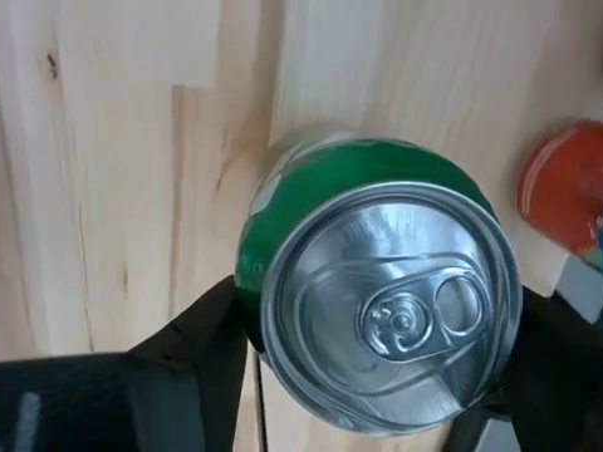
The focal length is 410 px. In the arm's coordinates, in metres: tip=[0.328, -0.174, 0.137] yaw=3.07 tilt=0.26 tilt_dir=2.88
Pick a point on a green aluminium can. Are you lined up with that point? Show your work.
Green aluminium can: at (377, 271)
Where the gripper would land: (370, 296)
Gap right in the image ≈ -0.006 m
Gap up in the image ≈ 0.021 m
Image right, in the arm's axes = (cos(yaw), sin(yaw)) = (cos(3.07), sin(3.07)) = (-0.997, 0.072)
Image up, in the arm's axes = (-sin(yaw), cos(yaw)) = (-0.072, -0.997)
Move = gap right × image right + gap up × image up = -0.006 × (-0.997, 0.072) + 0.021 × (-0.072, -0.997) = (0.004, -0.021) m
Target = tip + move = (0.328, -0.174) + (0.004, -0.021) = (0.332, -0.195) m
Length of the move = √(0.004² + (-0.021)²) = 0.021 m
Lined up (within 0.02 m)? 0.021 ≥ 0.02, so no
